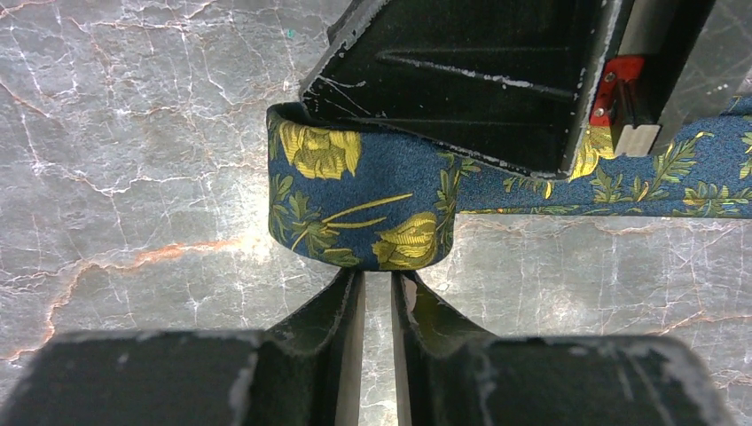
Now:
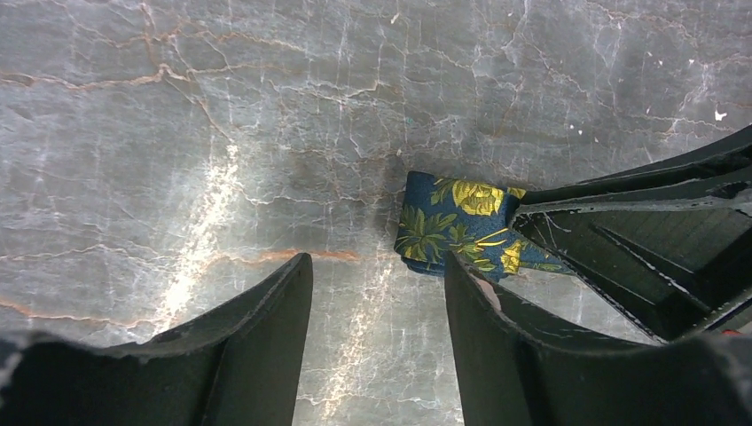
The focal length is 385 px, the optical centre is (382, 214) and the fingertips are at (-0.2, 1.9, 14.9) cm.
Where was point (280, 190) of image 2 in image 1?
[135, 171]
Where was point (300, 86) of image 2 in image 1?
[115, 17]
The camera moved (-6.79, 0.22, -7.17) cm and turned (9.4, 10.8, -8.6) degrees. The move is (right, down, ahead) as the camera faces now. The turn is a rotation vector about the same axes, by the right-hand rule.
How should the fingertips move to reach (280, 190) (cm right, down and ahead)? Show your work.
Match in image 1: (135, 171)
Lens distortion: small
With the camera's turn undone = (135, 171) rotated by (-9.4, -10.8, 8.6) degrees = (28, 185)
Parallax in x = 28 - 280 = -252 px
Pixels from centre = 28 - 382 = -354 px
Depth = (focal length * move right - pixels from centre * move ahead) / parallax = (385 * (-6.79) - (-354) * (-7.17)) / (-252) = (-2614.15 - 2538.18) / (-252) = -5152.33 / (-252) = 20.4 cm
Right of the camera = (x - centre x) * depth / focal length = (280 - 382) * 20.4 / 385 = -5.4 cm
Down from the camera = (y - centre y) * depth / focal length = (190 - 214) * 20.4 / 385 = -1.3 cm
From the fingertips = (right, down, depth) - fingertips = (-5.4, -1.3, 20.4) - (-0.2, 1.9, 14.9) = (-5.2, -3.2, 5.5) cm
Between the fingers? no
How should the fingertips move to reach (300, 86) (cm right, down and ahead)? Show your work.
Match in image 1: (115, 17)
Lens distortion: small
With the camera's turn undone = (115, 17) rotated by (-9.4, -10.8, 8.6) degrees = (52, 23)
Parallax in x = 52 - 300 = -248 px
Pixels from centre = 52 - 382 = -330 px
Depth = (focal length * move right - pixels from centre * move ahead) / parallax = (385 * (-6.79) - (-330) * (-7.17)) / (-248) = (-2614.15 - 2366.1) / (-248) = -4980.25 / (-248) = 20.1 cm
Right of the camera = (x - centre x) * depth / focal length = (300 - 382) * 20.1 / 385 = -4.3 cm
Down from the camera = (y - centre y) * depth / focal length = (86 - 214) * 20.1 / 385 = -6.7 cm
From the fingertips = (right, down, depth) - fingertips = (-4.3, -6.7, 20.1) - (-0.2, 1.9, 14.9) = (-4.1, -8.6, 5.2) cm
Between the fingers? no
